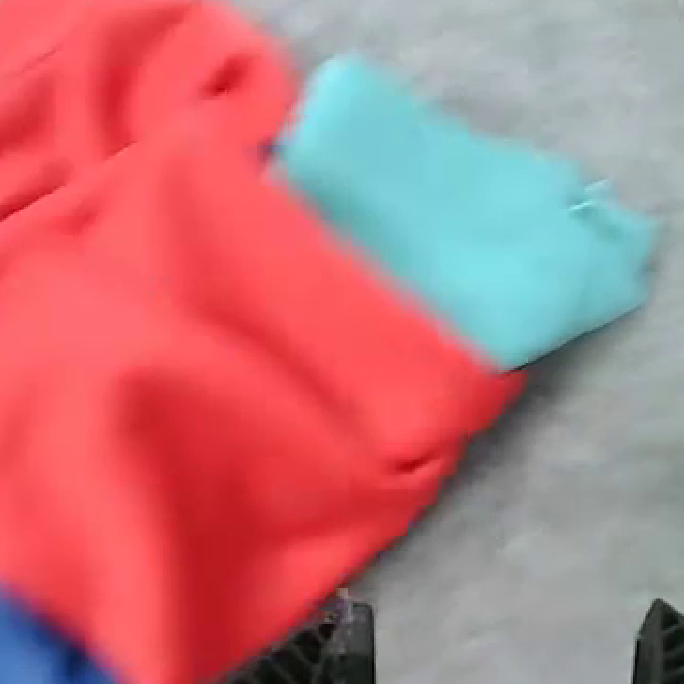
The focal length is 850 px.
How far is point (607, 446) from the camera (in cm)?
26.2
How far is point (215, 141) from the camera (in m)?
0.22
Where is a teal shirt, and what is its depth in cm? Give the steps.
Position in the image: (476, 228)
Opposite edges: (396, 285), (514, 143)
Span in pixels = sqrt((514 - 396)^2 + (285 - 143)^2) = 185 px
True span: about 5.3 cm
Distance from the camera = focal length * true span / span in pixels = 850 * 5.3 / 185 = 24.4 cm
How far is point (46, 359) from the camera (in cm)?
21.7
